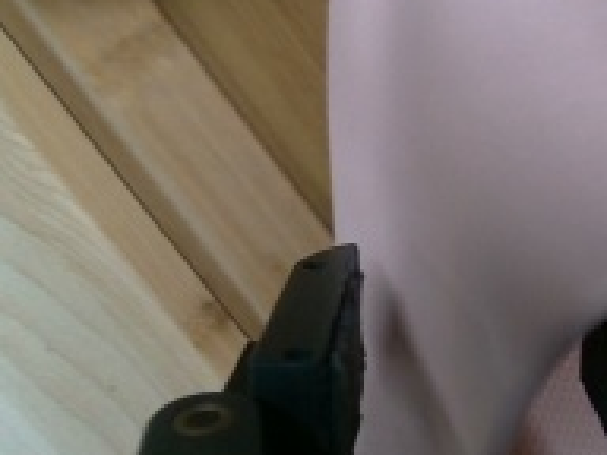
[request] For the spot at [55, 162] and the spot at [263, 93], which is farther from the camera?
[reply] spot at [55, 162]
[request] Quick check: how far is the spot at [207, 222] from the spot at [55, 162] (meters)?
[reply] 0.206
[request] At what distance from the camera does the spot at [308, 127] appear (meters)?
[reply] 0.151
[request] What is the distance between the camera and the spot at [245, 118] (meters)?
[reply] 0.146
